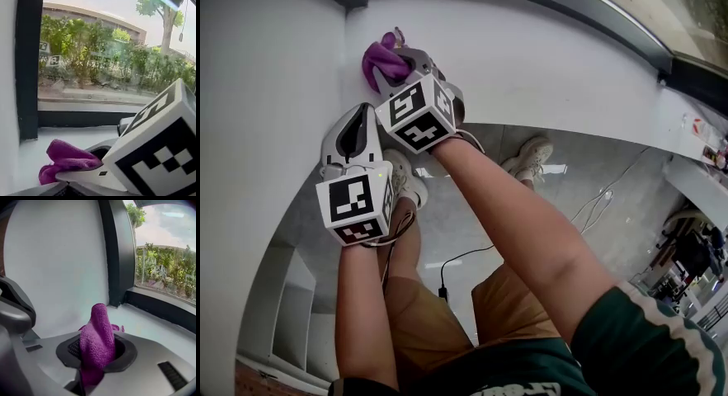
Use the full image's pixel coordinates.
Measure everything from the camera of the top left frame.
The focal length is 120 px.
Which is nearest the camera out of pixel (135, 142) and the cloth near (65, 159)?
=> Pixel (135, 142)
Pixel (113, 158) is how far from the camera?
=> About 74 mm
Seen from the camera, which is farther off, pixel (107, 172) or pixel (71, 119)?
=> Pixel (71, 119)
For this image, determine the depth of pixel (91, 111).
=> About 353 mm
